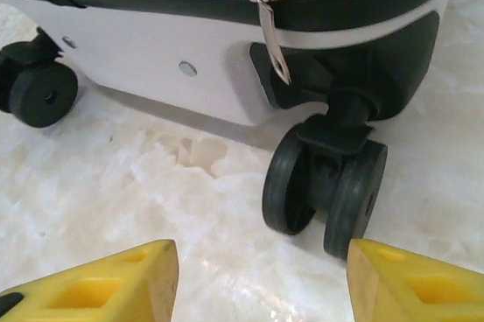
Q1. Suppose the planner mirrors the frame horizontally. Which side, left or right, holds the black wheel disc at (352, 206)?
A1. left

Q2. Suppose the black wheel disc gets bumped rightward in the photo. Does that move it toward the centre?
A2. no

